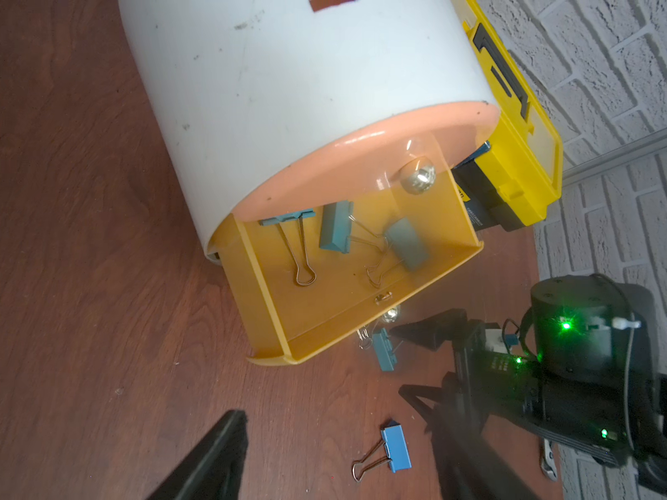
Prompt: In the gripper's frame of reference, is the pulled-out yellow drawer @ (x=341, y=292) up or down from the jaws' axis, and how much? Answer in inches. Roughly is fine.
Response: 2 down

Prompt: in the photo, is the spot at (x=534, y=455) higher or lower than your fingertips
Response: lower

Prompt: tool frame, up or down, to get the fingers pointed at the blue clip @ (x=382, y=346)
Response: down

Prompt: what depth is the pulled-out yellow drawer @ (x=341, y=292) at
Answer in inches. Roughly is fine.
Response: 10

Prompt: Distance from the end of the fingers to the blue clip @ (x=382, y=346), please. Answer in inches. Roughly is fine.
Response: 12

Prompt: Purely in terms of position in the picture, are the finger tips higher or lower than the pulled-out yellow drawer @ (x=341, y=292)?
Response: lower

